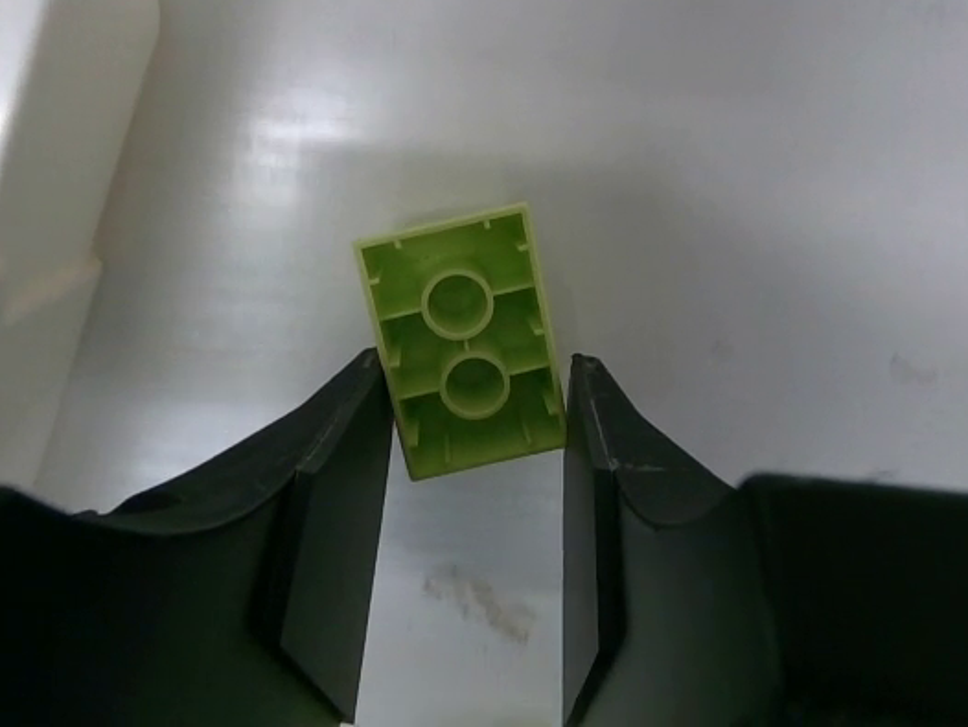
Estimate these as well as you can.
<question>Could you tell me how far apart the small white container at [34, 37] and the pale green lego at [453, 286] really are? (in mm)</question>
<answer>74 mm</answer>
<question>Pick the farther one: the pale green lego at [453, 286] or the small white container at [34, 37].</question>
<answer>the pale green lego</answer>
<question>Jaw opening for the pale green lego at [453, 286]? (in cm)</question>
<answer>3.1 cm</answer>
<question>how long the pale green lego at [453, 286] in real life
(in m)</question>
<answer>0.047 m</answer>
